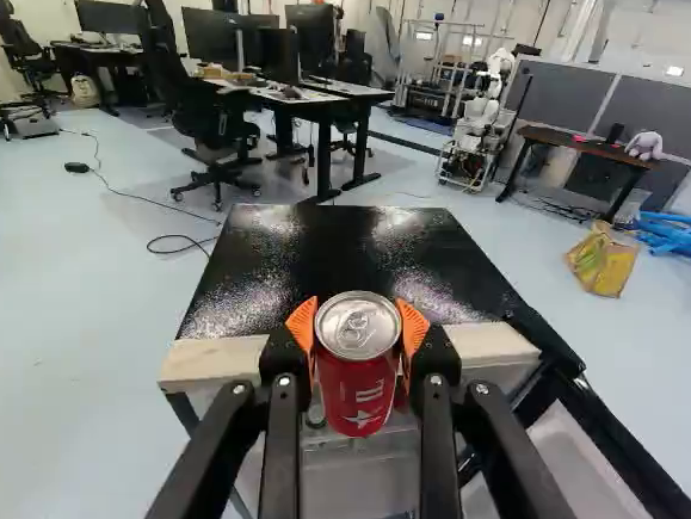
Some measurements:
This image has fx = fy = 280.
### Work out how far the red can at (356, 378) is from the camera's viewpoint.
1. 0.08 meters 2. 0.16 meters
2

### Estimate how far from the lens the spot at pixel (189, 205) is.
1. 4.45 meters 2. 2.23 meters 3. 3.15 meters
2

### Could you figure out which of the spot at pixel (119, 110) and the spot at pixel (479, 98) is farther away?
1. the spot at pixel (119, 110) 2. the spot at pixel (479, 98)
1

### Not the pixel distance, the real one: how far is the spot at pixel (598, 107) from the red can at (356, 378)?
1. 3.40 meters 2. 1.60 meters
1

